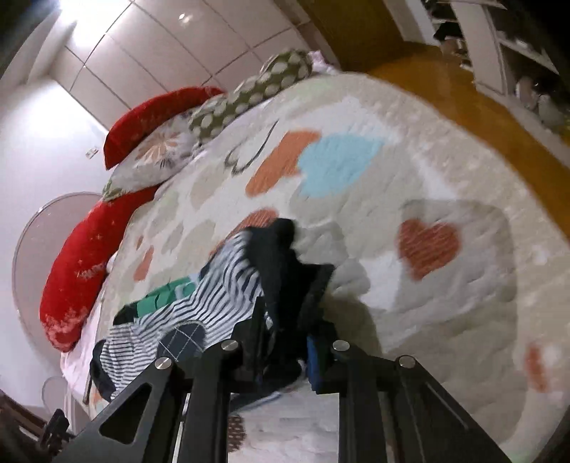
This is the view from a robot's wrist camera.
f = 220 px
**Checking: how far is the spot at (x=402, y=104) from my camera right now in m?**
about 0.198 m

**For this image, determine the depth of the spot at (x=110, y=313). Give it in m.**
about 0.407 m

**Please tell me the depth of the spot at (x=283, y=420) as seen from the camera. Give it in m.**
about 0.105 m

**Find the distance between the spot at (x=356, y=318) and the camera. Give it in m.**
about 0.122 m

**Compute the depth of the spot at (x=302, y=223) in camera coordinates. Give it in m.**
about 0.184 m

